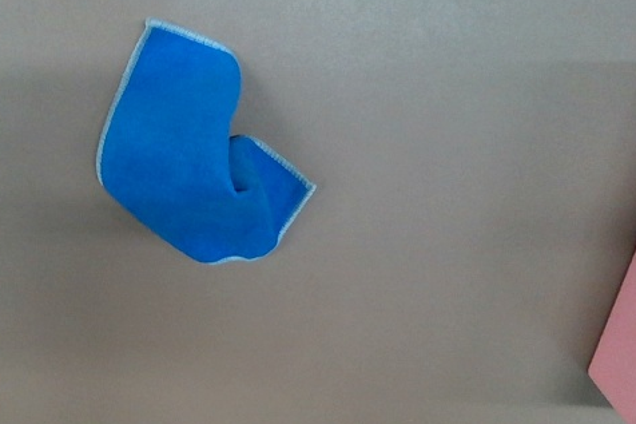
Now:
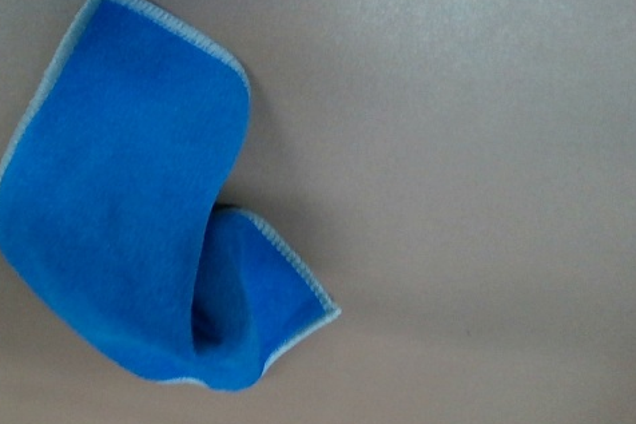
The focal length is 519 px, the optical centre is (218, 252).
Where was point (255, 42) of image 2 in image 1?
[237, 37]
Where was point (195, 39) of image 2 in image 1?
[205, 41]
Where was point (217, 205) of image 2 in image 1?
[232, 134]
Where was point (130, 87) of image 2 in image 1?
[173, 72]
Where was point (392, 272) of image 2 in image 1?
[341, 158]
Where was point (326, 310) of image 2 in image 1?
[308, 188]
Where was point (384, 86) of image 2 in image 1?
[311, 48]
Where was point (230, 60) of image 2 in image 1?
[225, 49]
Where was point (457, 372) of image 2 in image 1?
[397, 218]
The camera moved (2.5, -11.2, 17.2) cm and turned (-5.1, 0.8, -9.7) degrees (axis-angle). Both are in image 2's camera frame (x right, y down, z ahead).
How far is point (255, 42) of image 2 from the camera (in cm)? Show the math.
In image 1: (237, 37)
Lens distortion: small
Corrected for the turn = (237, 37) rotated by (5.1, -0.8, 9.7) degrees = (272, -13)
Parallax in y = -13 - 42 = -55 px
Pixels from centre = -13 - 252 = -265 px
Depth = (focal length · move down - pixels from centre · move ahead) / parallax = (519 · (-11.2) - (-265) · 17.2) / (-55) = (-5812.8 - (-4558)) / (-55) = -1254.8 / (-55) = 22.8 cm
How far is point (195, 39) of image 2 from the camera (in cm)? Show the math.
In image 1: (205, 41)
Lens distortion: small
Corrected for the turn = (205, 41) rotated by (5.1, -0.8, 9.7) degrees = (238, -15)
Parallax in y = -15 - 39 = -54 px
Pixels from centre = -15 - 252 = -267 px
Depth = (focal length · move down - pixels from centre · move ahead) / parallax = (519 · (-11.2) - (-267) · 17.2) / (-54) = (-5812.8 - (-4592.4)) / (-54) = -1220.4 / (-54) = 22.6 cm
